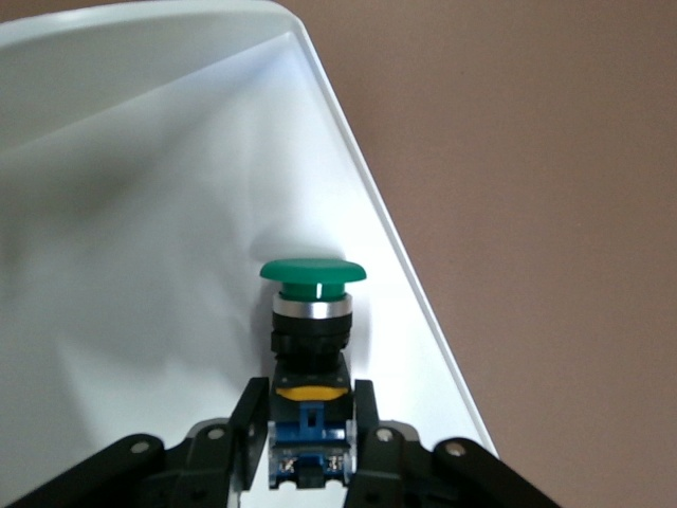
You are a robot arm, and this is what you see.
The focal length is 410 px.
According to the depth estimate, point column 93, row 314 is 161 millimeters from the camera.
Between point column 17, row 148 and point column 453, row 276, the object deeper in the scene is point column 453, row 276.
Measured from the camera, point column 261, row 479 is 178 millimeters away.
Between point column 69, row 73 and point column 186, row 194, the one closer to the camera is point column 69, row 73.
